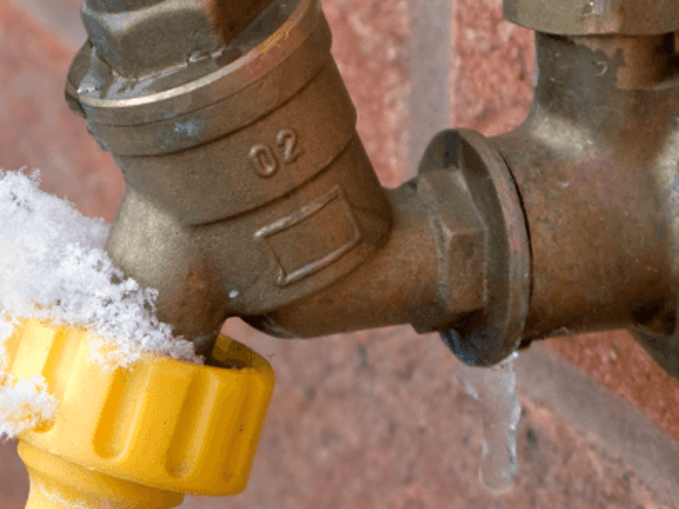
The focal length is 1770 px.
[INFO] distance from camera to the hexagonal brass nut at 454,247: 21.5 cm
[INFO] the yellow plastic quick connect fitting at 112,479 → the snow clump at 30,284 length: 2.6 cm
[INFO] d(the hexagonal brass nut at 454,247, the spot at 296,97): 2.9 cm
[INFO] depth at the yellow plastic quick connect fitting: 21.5 cm
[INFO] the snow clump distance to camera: 21.6 cm
